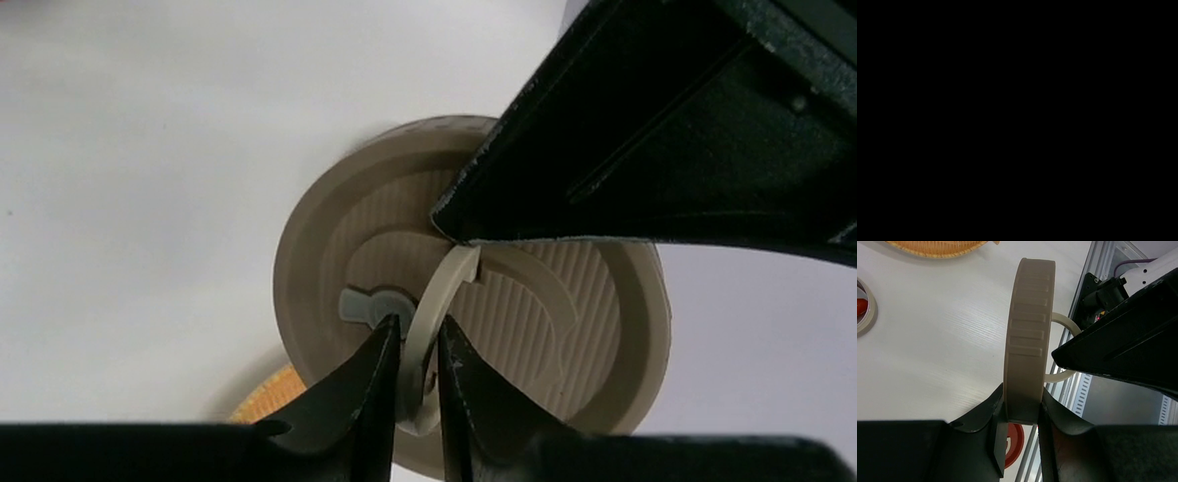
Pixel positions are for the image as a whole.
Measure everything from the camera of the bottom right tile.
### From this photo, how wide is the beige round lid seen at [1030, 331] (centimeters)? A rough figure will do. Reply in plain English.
The beige round lid seen at [1030, 331] is approximately 2 centimeters in width.

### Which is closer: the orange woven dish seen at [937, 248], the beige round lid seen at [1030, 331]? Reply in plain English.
Depth-wise, of the orange woven dish seen at [937, 248] and the beige round lid seen at [1030, 331], the nearer is the beige round lid.

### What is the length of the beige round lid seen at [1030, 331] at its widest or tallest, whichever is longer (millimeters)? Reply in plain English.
The maximum extent of the beige round lid seen at [1030, 331] is roughly 92 millimeters.

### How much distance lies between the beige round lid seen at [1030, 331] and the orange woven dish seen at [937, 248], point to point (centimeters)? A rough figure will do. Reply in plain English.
Going straight from the beige round lid seen at [1030, 331] to the orange woven dish seen at [937, 248] covers 42 centimeters.

